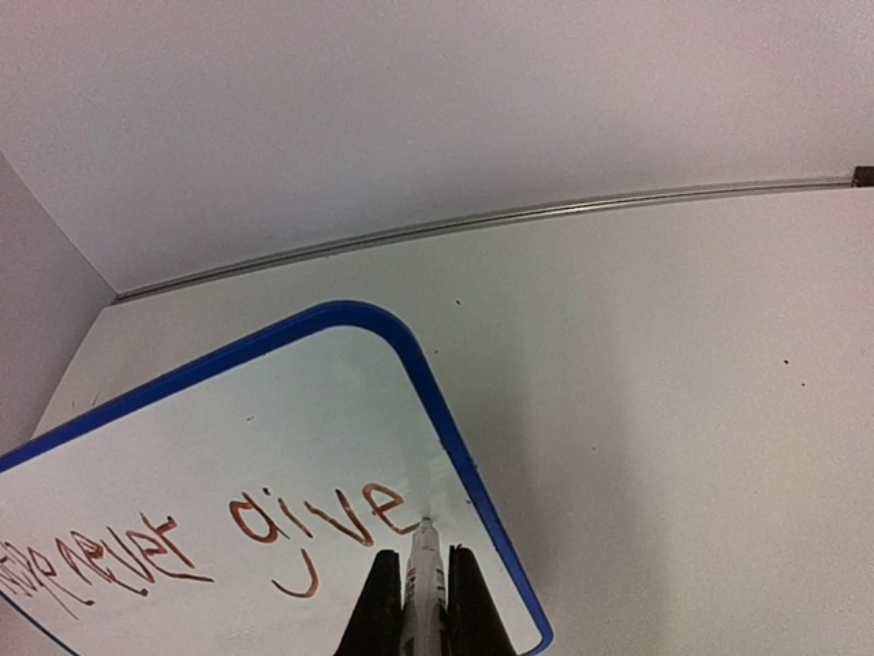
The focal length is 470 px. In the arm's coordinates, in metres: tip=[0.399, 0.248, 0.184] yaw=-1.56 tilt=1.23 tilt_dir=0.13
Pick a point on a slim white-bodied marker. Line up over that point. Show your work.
Slim white-bodied marker: pixel (425, 561)
Spot straight below the gripper: (438, 565)
Offset right in the picture: about 0.000 m
Offset up in the picture: about -0.001 m
Picture right, in the arm's axes = (cos(yaw), sin(yaw)) = (cos(-1.56), sin(-1.56)) = (0.011, -1.000)
Picture up, in the arm's axes = (-sin(yaw), cos(yaw)) = (1.000, 0.011)
Move = offset right * picture right + offset up * picture up = 0.000 * (0.011, -1.000) + (-0.001) * (1.000, 0.011) = (-0.001, 0.000) m
Target = tip + move = (0.399, 0.248) + (-0.001, 0.000) = (0.398, 0.248) m
Distance to move = sqrt((-0.001)^2 + 0.000^2) = 0.001 m
Lined up before the move (within 0.02 m)? 0.001 < 0.02, so yes
